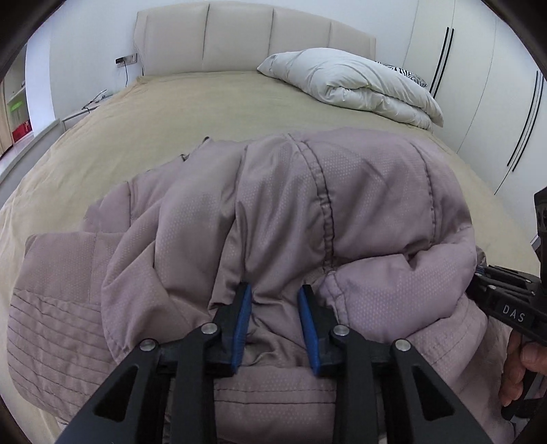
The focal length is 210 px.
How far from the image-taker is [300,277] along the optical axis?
11.2cm

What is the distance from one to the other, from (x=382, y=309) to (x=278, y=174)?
0.288 ft

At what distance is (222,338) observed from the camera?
7.1 centimetres

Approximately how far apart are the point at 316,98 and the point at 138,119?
25.59 inches

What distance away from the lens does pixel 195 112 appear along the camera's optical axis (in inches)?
16.76

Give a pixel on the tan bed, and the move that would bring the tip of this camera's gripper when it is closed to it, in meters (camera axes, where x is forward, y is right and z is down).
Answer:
(171,120), offset (0.252, -0.229, -0.296)

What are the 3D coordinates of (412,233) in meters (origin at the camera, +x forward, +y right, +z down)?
(0.108, 0.085, -0.001)

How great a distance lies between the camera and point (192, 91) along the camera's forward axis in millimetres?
614

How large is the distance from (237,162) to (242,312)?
0.285ft

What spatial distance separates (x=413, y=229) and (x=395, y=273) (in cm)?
3.3

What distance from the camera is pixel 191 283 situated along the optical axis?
3.90 inches

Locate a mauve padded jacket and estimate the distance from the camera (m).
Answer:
[283,205], 0.105 m

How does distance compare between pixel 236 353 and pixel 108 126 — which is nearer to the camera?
pixel 236 353

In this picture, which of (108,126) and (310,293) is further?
(108,126)

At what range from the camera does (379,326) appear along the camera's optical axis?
87 mm

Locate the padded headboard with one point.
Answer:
(239, 37)

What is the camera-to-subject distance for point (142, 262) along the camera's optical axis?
3.70 inches

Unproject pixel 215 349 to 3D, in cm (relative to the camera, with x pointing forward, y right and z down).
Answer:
(6.6, -2.1, 4.2)

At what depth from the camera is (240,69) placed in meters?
1.071

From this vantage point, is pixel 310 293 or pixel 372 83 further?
pixel 372 83

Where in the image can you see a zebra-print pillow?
(407, 73)

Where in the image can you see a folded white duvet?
[358, 85]
